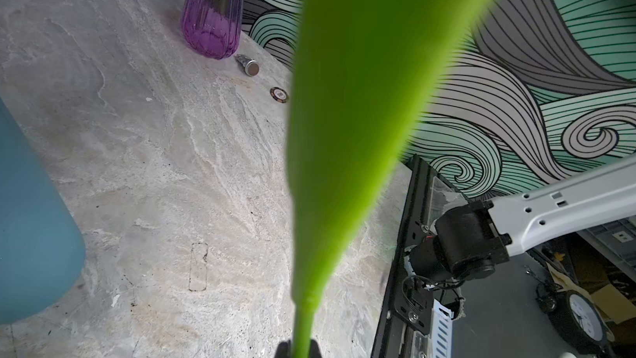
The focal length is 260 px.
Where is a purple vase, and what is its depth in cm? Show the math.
Location: (212, 15)
Edges: (184, 6), (242, 11)
Size in pixels = √((242 − 184)² + (11 − 6)²) = 58 px
Real size ≈ 10.1 cm
Distance = focal length × real size / size in pixels = 260 × 10.1 / 58 = 45.3 cm
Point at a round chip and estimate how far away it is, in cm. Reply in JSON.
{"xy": [279, 93], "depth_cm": 54.9}
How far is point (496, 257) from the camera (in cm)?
33.7
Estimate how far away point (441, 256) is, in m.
0.400
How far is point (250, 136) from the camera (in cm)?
45.5
